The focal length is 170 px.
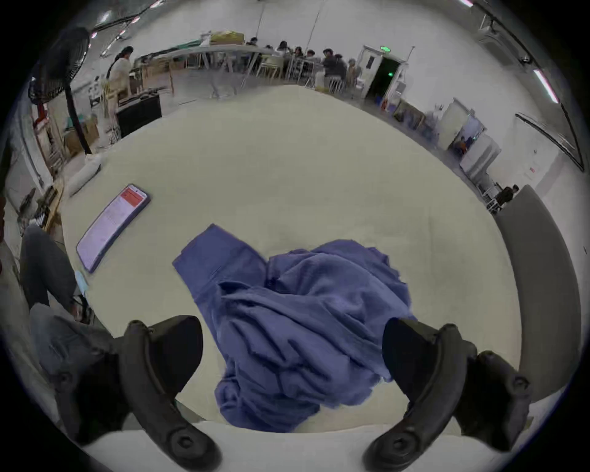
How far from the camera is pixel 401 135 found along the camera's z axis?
0.885 meters

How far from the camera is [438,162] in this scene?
2.816 ft

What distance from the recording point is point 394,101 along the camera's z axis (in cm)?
419.0

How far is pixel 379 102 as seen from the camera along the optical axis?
487.1 centimetres

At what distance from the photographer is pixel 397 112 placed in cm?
423.6

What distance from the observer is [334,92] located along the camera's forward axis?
3709 mm

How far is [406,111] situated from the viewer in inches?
159.94
